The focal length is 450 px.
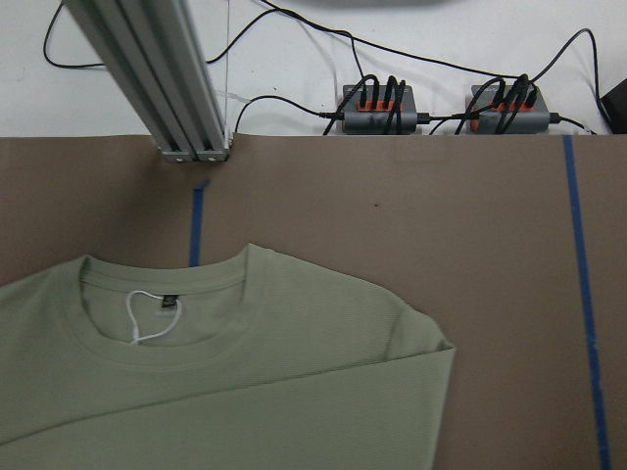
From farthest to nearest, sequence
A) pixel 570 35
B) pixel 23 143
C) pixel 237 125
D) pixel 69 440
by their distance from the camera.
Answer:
1. pixel 570 35
2. pixel 237 125
3. pixel 23 143
4. pixel 69 440

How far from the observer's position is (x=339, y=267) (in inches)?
18.10

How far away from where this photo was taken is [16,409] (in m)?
0.418

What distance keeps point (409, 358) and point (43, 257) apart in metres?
0.375

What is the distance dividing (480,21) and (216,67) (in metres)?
0.379

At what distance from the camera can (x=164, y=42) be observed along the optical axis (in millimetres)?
310

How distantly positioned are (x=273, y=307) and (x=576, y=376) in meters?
0.307

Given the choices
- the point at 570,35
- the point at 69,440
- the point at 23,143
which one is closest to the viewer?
the point at 69,440

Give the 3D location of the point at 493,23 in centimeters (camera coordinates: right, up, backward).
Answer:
(25.4, 29.8, -64.3)

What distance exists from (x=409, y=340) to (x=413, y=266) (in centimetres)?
7.4

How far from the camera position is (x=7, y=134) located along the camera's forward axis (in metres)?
0.578

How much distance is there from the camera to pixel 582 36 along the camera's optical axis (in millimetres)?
645

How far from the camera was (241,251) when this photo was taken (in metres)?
0.459

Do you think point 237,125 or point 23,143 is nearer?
point 23,143

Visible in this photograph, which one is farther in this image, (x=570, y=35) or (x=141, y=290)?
(x=570, y=35)

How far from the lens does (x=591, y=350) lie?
45.3 centimetres

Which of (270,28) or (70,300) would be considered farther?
(270,28)

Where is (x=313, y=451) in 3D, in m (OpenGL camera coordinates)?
(-0.001, -0.203, -0.421)

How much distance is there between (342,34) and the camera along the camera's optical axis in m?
0.631

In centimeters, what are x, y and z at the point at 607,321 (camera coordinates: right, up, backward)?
(29.8, -9.0, -45.9)

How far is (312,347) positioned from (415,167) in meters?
0.217

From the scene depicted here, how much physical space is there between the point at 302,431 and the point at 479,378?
0.179m

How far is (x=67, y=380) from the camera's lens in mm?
426
